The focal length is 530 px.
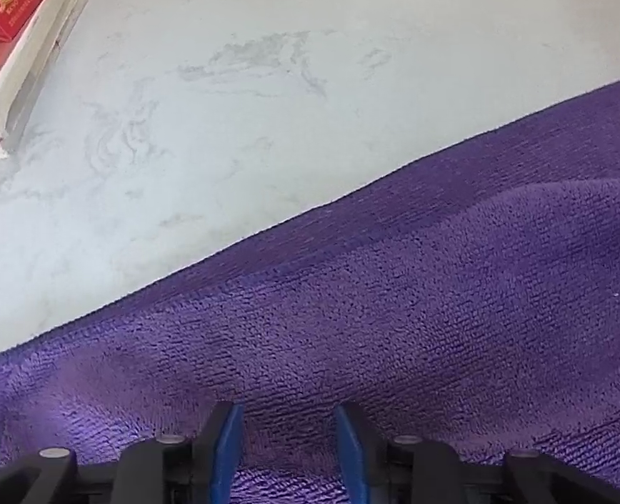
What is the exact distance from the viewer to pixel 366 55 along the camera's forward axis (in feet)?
0.88

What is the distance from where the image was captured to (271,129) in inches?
9.74

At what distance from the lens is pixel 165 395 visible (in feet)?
0.55

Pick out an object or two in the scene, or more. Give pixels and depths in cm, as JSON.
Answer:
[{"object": "white marble table", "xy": [347, 16], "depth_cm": 29.2}, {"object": "purple towel", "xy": [490, 302], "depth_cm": 15.3}]

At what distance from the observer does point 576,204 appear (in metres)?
0.15

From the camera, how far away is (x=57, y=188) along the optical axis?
25.4cm

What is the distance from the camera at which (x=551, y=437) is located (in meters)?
0.14

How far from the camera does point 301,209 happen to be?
0.22m

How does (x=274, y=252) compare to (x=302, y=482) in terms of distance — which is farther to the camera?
(x=274, y=252)

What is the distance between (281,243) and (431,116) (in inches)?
4.05

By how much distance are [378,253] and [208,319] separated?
0.06 m

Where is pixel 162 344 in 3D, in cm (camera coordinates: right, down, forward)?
(-5.0, 3.1, 17.6)

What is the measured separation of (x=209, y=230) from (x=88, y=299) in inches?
2.35

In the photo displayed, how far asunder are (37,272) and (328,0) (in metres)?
0.23

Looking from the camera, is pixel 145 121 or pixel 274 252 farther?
pixel 145 121

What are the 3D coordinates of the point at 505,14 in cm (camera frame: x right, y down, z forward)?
(11.4, -14.0, 27.5)

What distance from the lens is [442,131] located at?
230mm

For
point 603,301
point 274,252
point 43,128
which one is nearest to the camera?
point 603,301
